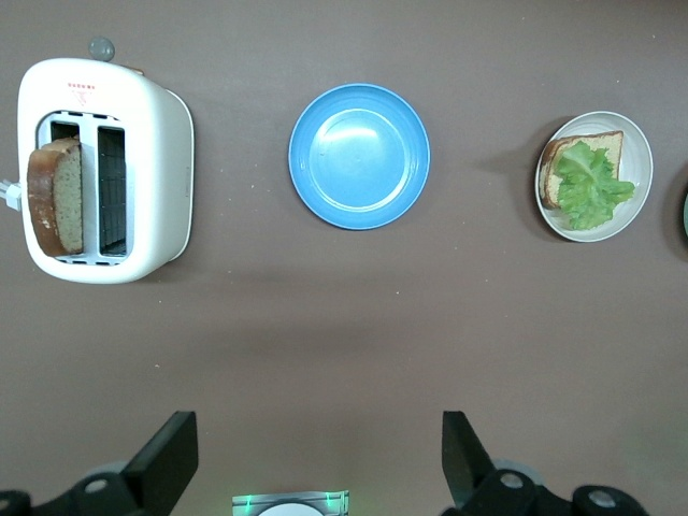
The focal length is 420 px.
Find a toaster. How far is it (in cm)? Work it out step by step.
Pixel: (132, 128)
Opposite edges: (105, 62), (105, 283)
Size in the image = 283 - 62 = 221 px
True size ≈ 21.7 cm
Distance = focal length · true size / size in the image = 420 · 21.7 / 221 = 41.2 cm
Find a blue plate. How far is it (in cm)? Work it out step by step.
Pixel: (359, 145)
Opposite edges: (359, 84), (359, 229)
Size in the image = 229 - 84 = 145 px
True size ≈ 19.9 cm
Distance = focal length · true size / size in the image = 420 · 19.9 / 145 = 57.6 cm
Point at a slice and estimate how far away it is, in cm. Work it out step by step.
Pixel: (54, 177)
Opposite edges: (53, 142), (55, 256)
Size in the image = √((55 - 53)² + (256 - 142)²) = 114 px
True size ≈ 10.4 cm
Distance = focal length · true size / size in the image = 420 · 10.4 / 114 = 38.3 cm
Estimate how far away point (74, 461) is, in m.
0.636
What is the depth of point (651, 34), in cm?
62.6
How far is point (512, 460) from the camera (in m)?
0.754
